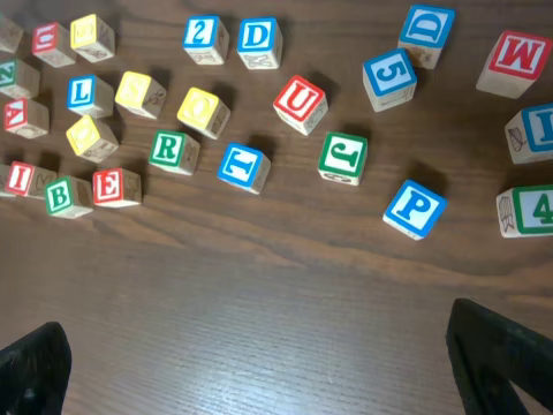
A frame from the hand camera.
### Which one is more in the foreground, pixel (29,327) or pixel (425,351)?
Pixel (425,351) is in front.

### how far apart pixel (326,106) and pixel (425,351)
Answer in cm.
That's roughly 19.6 cm.

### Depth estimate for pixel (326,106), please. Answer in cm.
Estimated at 30.2 cm.

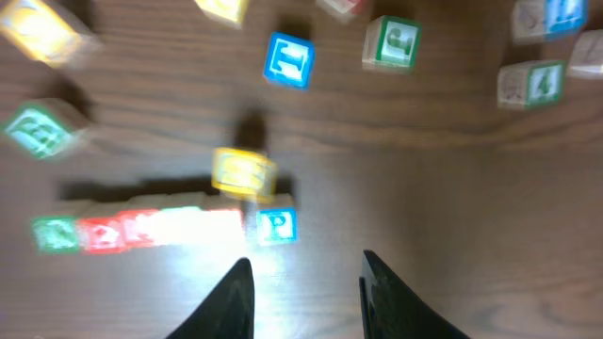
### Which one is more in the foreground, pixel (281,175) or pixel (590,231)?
Pixel (281,175) is in front.

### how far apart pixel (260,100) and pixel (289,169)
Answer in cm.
That's roughly 6.3 cm.

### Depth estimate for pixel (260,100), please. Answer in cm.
Estimated at 24.4 cm.

